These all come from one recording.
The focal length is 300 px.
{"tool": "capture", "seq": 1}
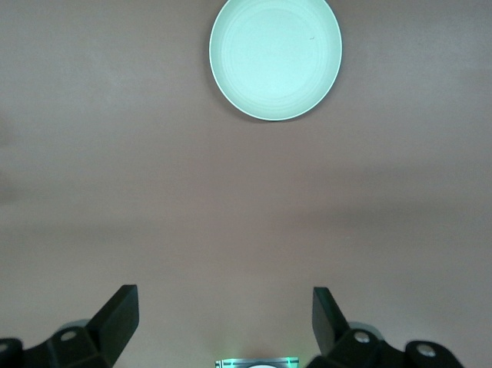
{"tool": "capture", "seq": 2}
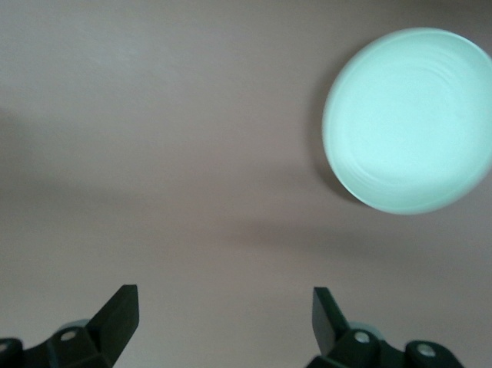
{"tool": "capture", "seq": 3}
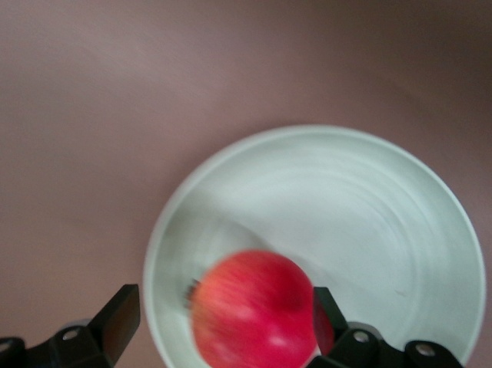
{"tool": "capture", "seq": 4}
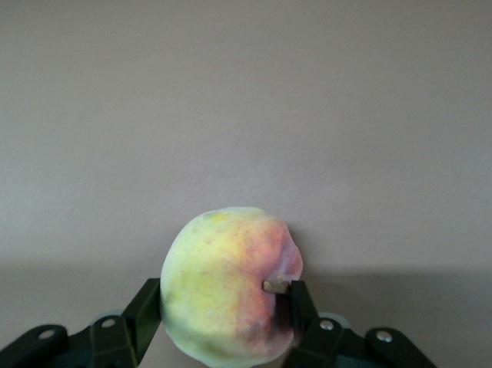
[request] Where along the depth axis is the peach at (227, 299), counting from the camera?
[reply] around 12.3cm
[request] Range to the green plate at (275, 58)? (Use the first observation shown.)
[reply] around 52.6cm
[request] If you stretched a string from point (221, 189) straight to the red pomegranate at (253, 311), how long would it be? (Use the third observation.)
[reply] around 8.6cm
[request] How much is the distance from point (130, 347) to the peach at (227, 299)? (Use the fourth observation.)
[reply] around 4.1cm
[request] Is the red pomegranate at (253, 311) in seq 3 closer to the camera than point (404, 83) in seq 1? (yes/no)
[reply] yes
